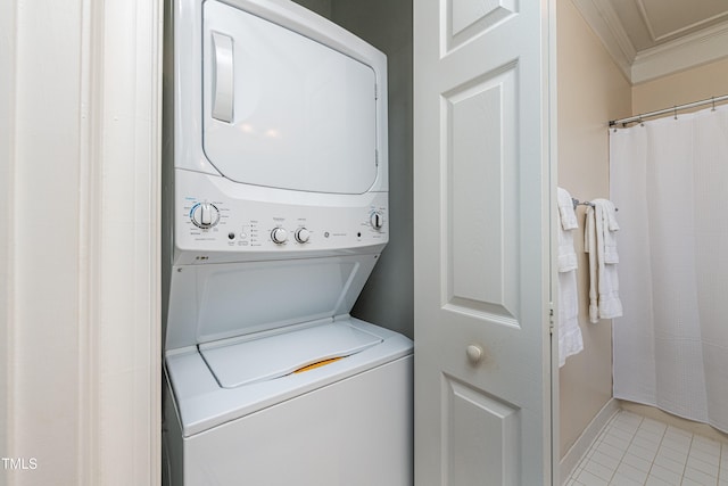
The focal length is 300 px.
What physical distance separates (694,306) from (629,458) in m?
1.09

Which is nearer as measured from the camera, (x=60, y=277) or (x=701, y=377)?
(x=60, y=277)

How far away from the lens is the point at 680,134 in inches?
82.4

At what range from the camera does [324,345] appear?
1.12m

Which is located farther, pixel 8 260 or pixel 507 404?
pixel 507 404

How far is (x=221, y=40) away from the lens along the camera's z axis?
847 mm

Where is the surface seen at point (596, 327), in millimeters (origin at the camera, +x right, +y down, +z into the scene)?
(1624, 588, 2100)

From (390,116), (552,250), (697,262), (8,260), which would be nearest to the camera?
(8,260)

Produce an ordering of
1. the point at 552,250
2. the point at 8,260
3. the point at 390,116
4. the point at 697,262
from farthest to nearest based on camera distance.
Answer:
the point at 697,262, the point at 390,116, the point at 552,250, the point at 8,260

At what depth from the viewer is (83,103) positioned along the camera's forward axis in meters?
0.42

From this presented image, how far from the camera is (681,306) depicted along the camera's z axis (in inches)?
82.0

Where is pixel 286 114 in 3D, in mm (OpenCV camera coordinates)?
(-253, -417, 976)

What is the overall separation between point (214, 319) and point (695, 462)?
9.37ft

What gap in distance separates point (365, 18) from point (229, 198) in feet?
4.61

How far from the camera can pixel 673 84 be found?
7.41 feet

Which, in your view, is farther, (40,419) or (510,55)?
(510,55)

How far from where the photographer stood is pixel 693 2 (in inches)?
72.3

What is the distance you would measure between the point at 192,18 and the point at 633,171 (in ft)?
9.45

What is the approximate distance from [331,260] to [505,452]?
2.71ft

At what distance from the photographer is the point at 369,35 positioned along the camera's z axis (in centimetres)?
163

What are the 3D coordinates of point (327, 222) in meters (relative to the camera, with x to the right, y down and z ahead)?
(-0.13, -0.07, 1.06)

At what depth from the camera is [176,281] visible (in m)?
0.88

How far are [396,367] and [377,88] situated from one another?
110 cm
